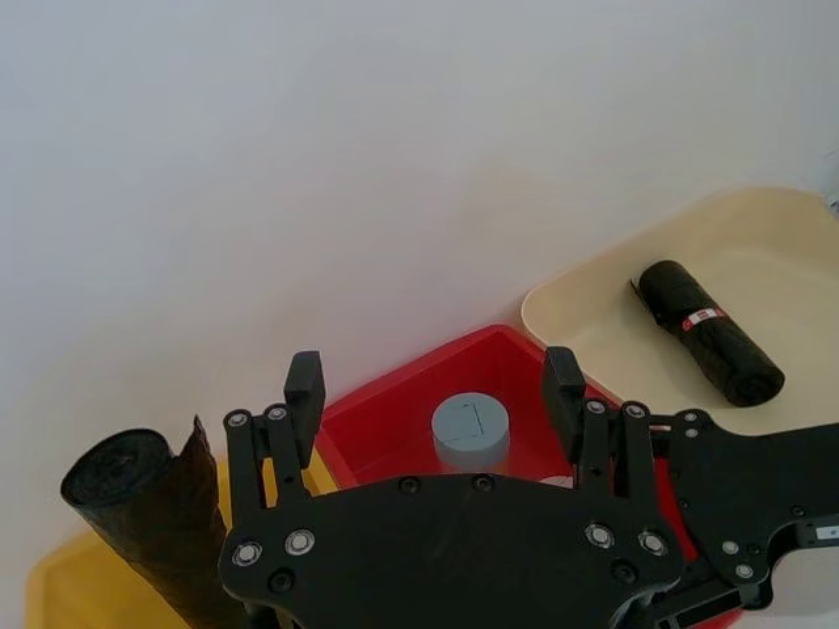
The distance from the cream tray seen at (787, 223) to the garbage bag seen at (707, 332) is 8.0 inches.
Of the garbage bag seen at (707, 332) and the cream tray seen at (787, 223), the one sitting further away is the cream tray.
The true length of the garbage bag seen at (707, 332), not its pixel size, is 6.4 inches.
